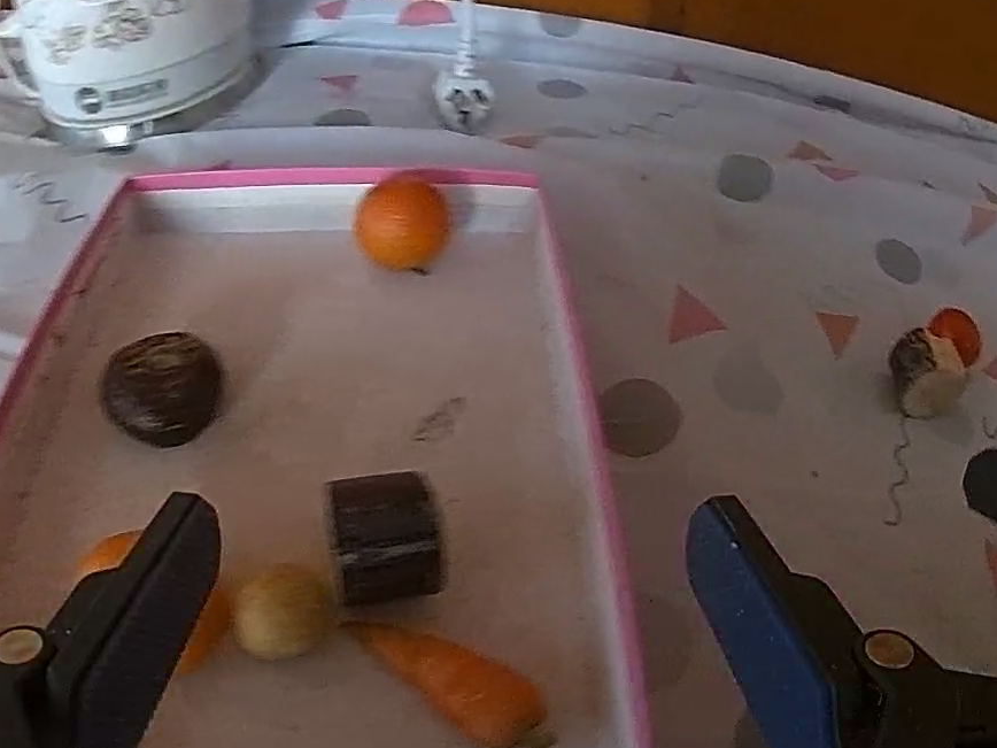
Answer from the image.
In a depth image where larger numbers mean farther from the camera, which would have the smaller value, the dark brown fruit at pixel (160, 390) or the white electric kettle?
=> the dark brown fruit
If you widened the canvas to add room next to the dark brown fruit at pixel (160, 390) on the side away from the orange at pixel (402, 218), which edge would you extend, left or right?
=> left
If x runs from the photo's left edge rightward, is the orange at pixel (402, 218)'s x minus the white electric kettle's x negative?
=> no
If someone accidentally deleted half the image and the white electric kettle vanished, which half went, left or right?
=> left
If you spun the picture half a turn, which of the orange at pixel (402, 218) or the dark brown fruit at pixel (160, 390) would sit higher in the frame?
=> the dark brown fruit
